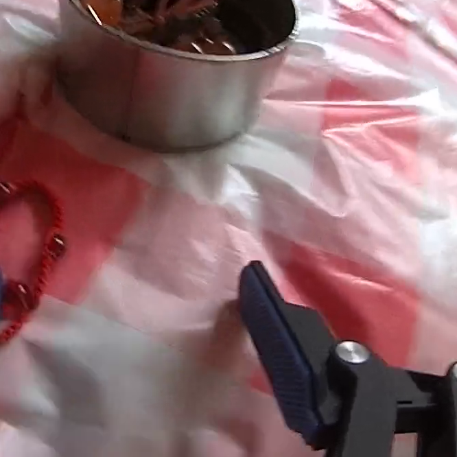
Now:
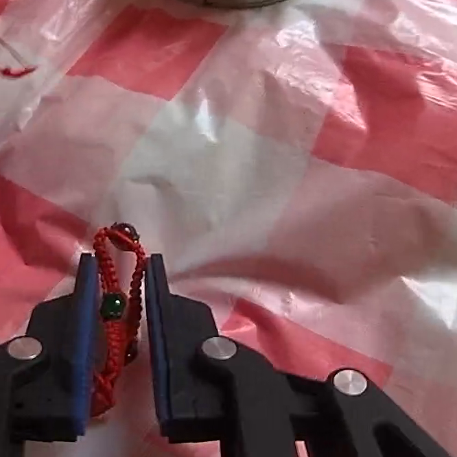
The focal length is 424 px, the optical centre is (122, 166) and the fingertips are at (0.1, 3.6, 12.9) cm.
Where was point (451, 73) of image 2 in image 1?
[404, 295]
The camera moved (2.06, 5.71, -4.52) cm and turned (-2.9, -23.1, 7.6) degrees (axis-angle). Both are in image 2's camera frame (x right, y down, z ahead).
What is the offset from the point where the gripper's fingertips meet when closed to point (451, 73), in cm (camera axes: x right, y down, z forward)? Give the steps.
Match in image 1: (404, 295)
Lens distortion: large, but it mostly cancels out here
Without the rotation = (404, 295) rotated by (2.9, 23.1, -7.6) degrees = (784, 260)
Shift in x = 784 - 451 = 333 px
Pixels from centre = 784 - 122 = 662 px
Depth = (focal length · move right - pixels from centre · move ahead) / shift = (424 · 2.06 - 662 · (-4.52)) / 333 = (873.44 - (-2992.24)) / 333 = 3865.68 / 333 = 11.6 cm
Right of the camera ≈ 11.9 cm
Down from the camera ≈ -3.3 cm
From the fingertips = (right, down, depth) - fingertips = (11.9, -3.3, 11.6) - (0.1, 3.6, 12.9) = (11.8, -6.9, -1.3) cm
Between the fingers? no
